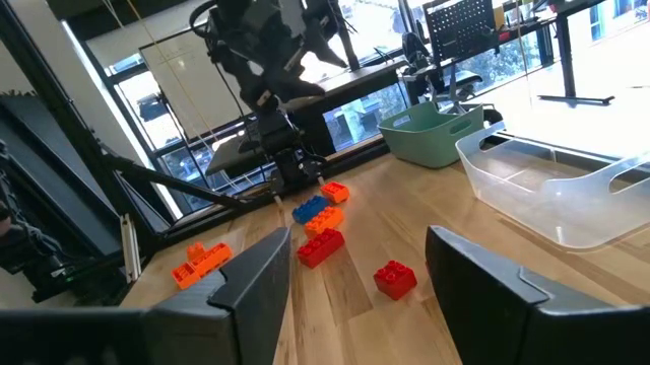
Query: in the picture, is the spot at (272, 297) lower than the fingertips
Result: yes
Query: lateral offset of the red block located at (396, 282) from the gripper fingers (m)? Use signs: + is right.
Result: 0.06
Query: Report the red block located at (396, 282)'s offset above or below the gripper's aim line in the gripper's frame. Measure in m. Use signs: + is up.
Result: -0.16
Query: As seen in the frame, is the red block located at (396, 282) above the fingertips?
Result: no
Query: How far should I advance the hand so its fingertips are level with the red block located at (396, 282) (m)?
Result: 0.19
